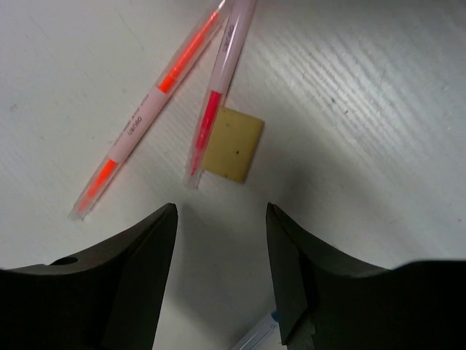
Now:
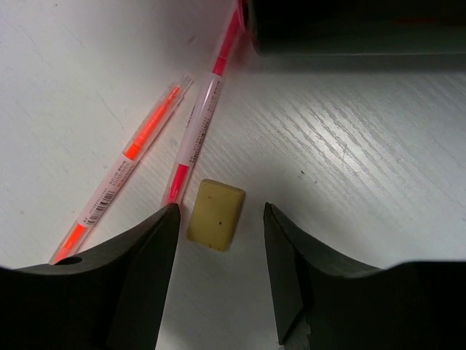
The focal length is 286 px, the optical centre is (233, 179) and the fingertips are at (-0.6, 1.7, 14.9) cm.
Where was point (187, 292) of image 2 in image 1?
[204, 222]
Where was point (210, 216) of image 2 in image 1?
[228, 144]
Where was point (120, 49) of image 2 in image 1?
out of view
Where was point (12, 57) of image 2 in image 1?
out of view
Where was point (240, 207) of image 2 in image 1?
[259, 137]
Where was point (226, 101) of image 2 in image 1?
[258, 21]
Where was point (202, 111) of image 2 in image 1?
[233, 37]
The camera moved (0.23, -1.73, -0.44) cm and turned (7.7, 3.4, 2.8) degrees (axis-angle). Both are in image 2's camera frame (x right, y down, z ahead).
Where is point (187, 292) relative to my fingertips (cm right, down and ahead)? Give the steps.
Same point in image 1: (204, 222)
Lens distortion: small
With the camera's turn undone = (204, 222) rotated by (-7.7, -3.4, -2.8) degrees = (189, 265)
Shift in y = 265 − 292 = -27 px
Pixels from centre = 265 − 179 = 86 px
Depth = (focal length × move down − pixels from centre × move ahead) / shift = (286 × (-1.73) − 86 × (-0.44)) / (-27) = (-494.78 − (-37.84)) / (-27) = -456.94 / (-27) = 16.9 cm
Right of the camera = (x − centre x) × depth / focal length = (187 − 233) × 16.9 / 286 = -2.7 cm
Down from the camera = (y − centre y) × depth / focal length = (292 − 179) × 16.9 / 286 = 6.7 cm
Offset = (right, down, depth) − fingertips = (-2.7, 6.7, 16.9) − (-0.6, 1.7, 14.9) = (-2.1, 5.0, 2.0) cm
Between the fingers? no
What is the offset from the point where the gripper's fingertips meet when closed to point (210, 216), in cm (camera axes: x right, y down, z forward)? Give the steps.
Same point in image 1: (228, 144)
Lens distortion: small
With the camera's turn undone = (228, 144) rotated by (-7.7, -3.4, -2.8) degrees = (210, 183)
Shift in y = 183 − 216 = -33 px
Pixels from centre = 183 − 179 = 4 px
Depth = (focal length × move down − pixels from centre × move ahead) / shift = (286 × (-1.73) − 4 × (-0.44)) / (-33) = (-494.78 − (-1.76)) / (-33) = -493.02 / (-33) = 14.9 cm
Right of the camera = (x − centre x) × depth / focal length = (210 − 233) × 14.9 / 286 = -1.2 cm
Down from the camera = (y − centre y) × depth / focal length = (216 − 179) × 14.9 / 286 = 1.9 cm
Offset = (right, down, depth) − fingertips = (-1.2, 1.9, 14.9) − (-0.6, 1.7, 14.9) = (-0.6, 0.2, 0.0) cm
Between the fingers? yes
